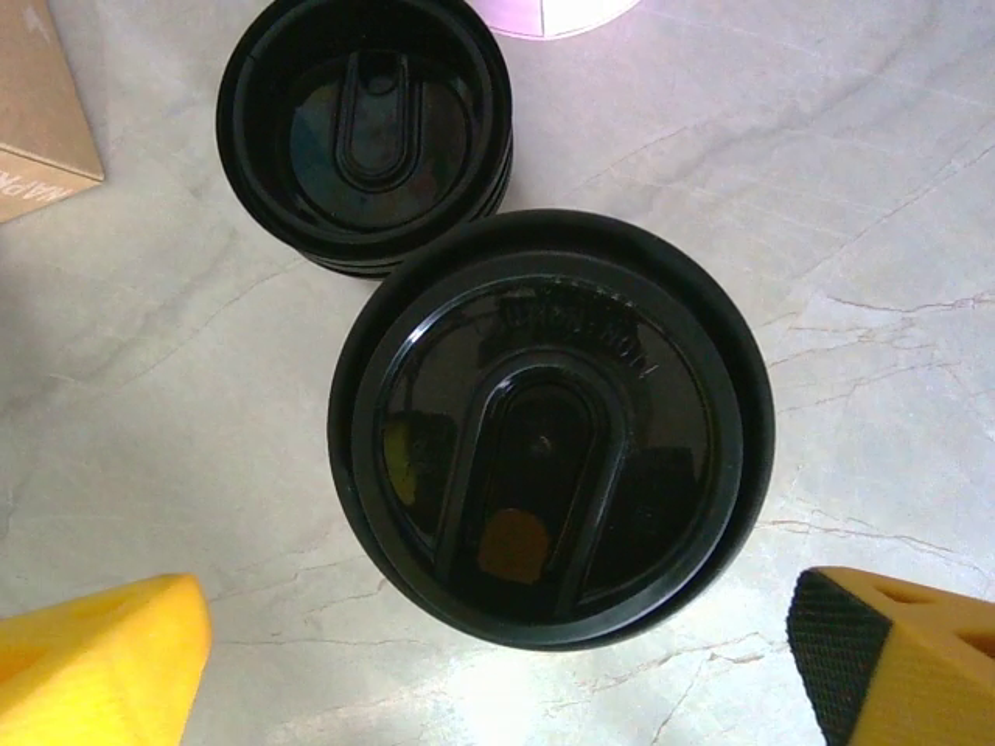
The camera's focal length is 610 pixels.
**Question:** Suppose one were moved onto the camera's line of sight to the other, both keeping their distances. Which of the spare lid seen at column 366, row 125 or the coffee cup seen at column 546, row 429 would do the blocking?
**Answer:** The coffee cup

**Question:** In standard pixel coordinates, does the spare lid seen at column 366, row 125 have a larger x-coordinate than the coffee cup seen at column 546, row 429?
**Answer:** No

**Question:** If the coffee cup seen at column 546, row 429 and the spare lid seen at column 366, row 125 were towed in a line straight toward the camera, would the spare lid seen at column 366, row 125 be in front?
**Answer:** No

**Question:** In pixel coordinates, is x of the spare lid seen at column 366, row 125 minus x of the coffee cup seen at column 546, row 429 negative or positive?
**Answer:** Negative

